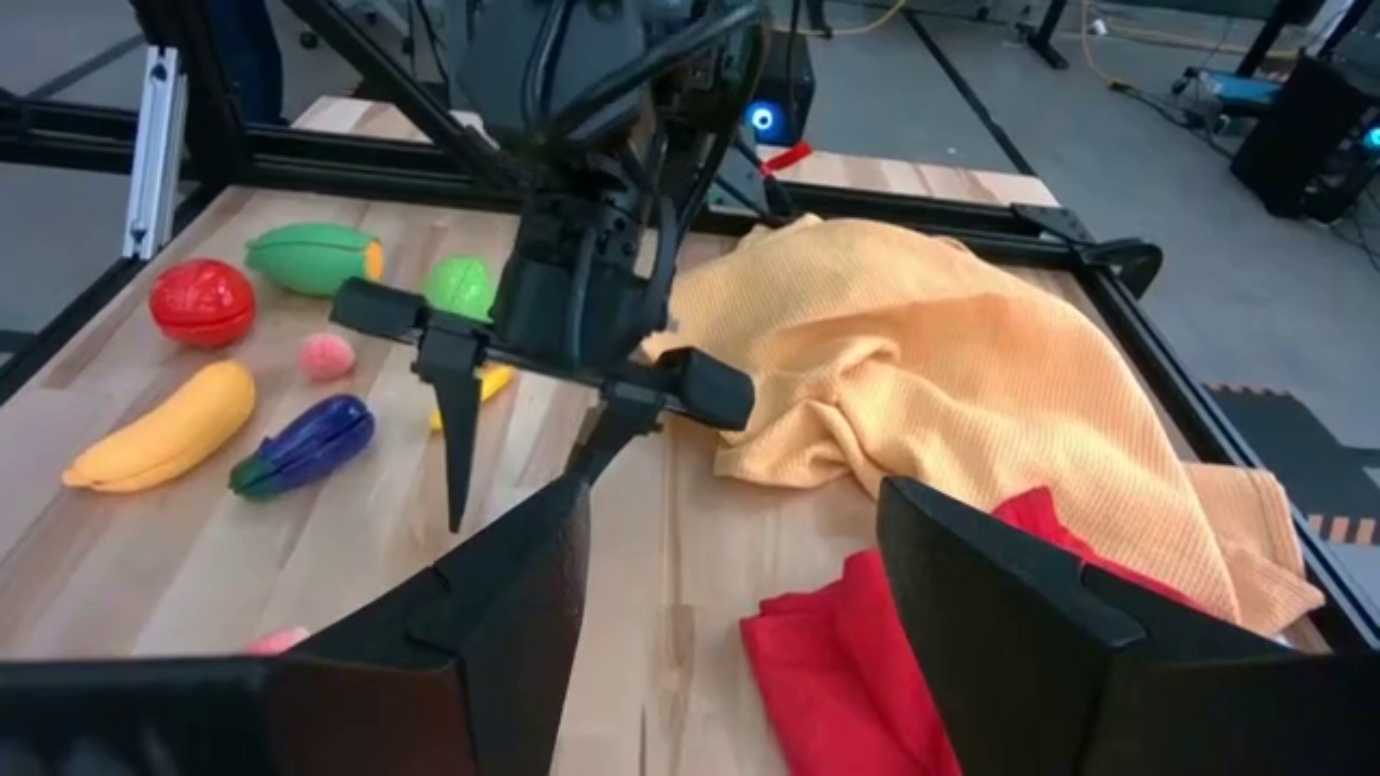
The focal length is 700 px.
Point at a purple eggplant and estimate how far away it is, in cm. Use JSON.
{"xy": [328, 434], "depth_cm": 35.9}
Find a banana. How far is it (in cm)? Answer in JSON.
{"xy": [164, 442], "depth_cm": 34.4}
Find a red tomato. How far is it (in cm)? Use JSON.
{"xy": [203, 292], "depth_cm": 40.6}
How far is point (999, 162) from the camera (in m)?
2.785
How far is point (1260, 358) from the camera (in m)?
2.032
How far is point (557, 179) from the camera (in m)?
0.244
